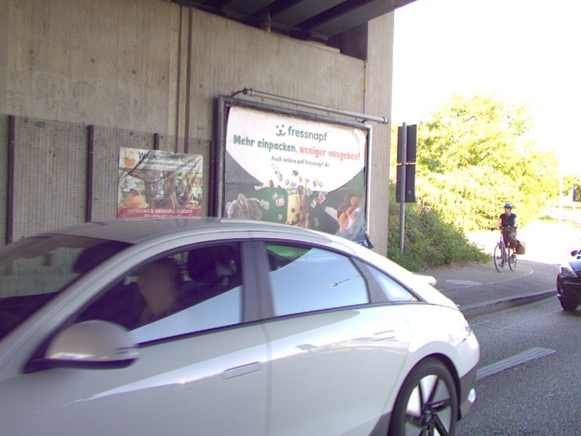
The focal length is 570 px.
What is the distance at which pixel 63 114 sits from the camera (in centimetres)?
774

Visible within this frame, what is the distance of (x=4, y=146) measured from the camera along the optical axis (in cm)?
722

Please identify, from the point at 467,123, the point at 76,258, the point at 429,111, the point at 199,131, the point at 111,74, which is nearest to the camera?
the point at 76,258

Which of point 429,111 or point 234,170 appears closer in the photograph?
point 234,170

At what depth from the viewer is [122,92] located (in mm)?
8311

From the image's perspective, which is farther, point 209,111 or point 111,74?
point 209,111

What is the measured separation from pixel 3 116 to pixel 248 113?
3.97 m

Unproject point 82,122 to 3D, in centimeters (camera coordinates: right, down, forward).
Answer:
(-295, -131, 792)

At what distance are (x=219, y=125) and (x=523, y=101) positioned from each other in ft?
189

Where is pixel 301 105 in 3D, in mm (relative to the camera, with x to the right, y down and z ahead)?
(208, -2054, 10724)

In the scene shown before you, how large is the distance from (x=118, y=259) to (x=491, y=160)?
57605mm

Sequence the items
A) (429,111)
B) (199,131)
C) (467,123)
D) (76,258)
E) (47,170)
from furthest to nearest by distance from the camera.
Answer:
1. (429,111)
2. (467,123)
3. (199,131)
4. (47,170)
5. (76,258)

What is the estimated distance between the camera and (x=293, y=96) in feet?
34.3

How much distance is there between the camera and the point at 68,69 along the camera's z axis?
25.5 feet

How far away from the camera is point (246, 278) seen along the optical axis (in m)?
4.34

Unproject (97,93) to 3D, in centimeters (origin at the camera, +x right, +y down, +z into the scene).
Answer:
(-278, -172, 805)

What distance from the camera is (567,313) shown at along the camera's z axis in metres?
9.45

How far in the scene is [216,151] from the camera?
939 centimetres

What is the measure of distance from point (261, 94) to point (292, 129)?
49.9 inches

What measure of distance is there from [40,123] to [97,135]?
2.61 ft

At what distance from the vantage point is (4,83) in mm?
7211

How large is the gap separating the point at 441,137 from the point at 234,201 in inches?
2165

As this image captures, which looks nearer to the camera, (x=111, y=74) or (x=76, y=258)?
(x=76, y=258)
